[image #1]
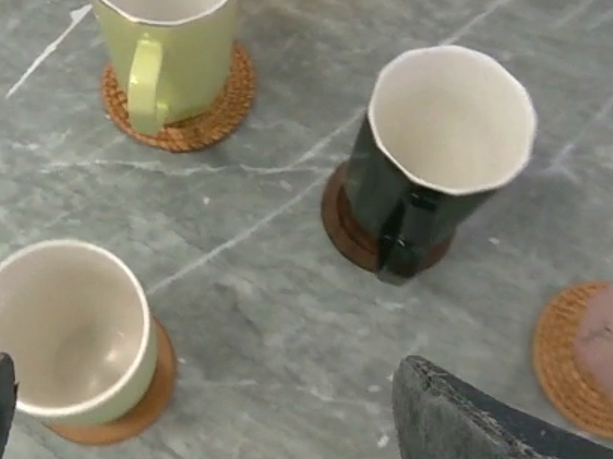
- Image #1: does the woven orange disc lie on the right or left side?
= right
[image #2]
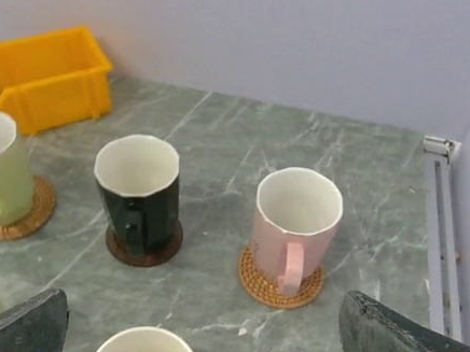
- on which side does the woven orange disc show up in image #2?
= left
